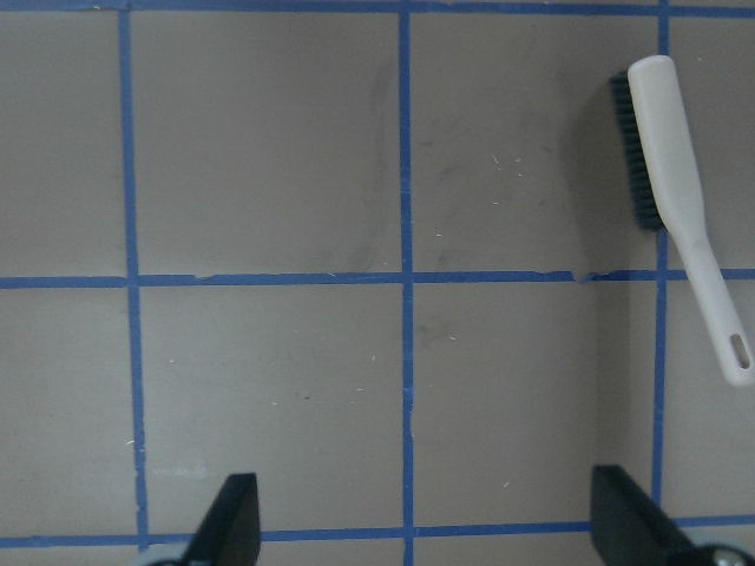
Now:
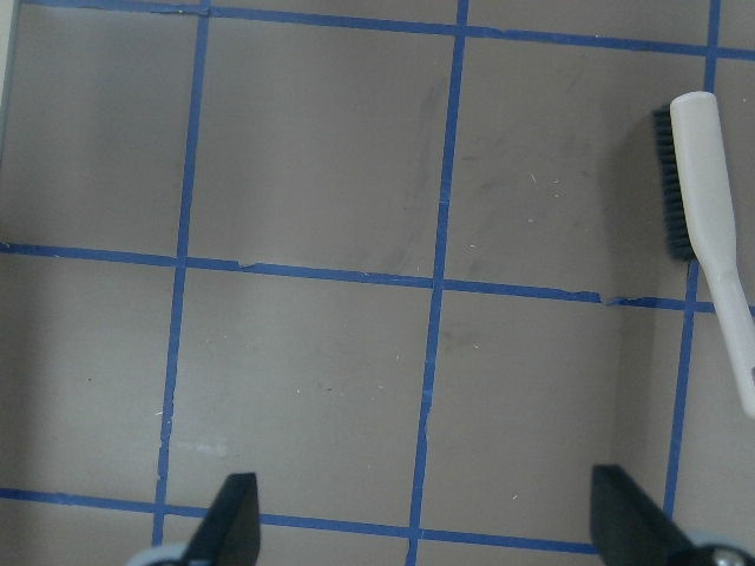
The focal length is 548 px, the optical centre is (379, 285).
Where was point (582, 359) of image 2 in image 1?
[559, 338]
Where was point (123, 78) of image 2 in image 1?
[45, 89]
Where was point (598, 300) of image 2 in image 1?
[571, 278]
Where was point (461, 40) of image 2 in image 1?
[405, 17]
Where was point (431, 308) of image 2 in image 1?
[402, 303]
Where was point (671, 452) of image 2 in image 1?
[655, 421]
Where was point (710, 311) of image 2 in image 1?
[682, 279]
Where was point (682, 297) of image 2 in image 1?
[653, 267]
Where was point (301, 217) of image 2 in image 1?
[257, 222]
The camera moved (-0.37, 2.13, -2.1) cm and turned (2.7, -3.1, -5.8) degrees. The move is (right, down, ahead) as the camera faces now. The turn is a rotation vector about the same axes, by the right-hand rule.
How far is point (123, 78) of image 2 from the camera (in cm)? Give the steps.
In image 1: (45, 89)
Lens distortion: small
With the camera's turn undone = (45, 89) rotated by (-2.7, 3.1, 5.8) degrees = (108, 93)
Shift in x = 108 - 123 = -15 px
Pixels from centre = 108 - 379 = -271 px
Depth = (focal length × move right - pixels from centre × move ahead) / shift = (548 × (-0.37) - (-271) × (-2.1)) / (-15) = (-202.76 - 569.1) / (-15) = -771.86 / (-15) = 51.5 cm
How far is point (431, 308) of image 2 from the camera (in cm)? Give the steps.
In image 1: (402, 303)
Lens distortion: small
With the camera's turn undone = (402, 303) rotated by (-2.7, 3.1, 5.8) degrees = (429, 333)
Shift in y = 333 - 308 = 25 px
Pixels from centre = 333 - 285 = 48 px
Depth = (focal length × move down - pixels from centre × move ahead) / shift = (548 × 2.13 - 48 × (-2.1)) / 25 = (1167.24 - (-100.8)) / 25 = 1268.04 / 25 = 50.7 cm
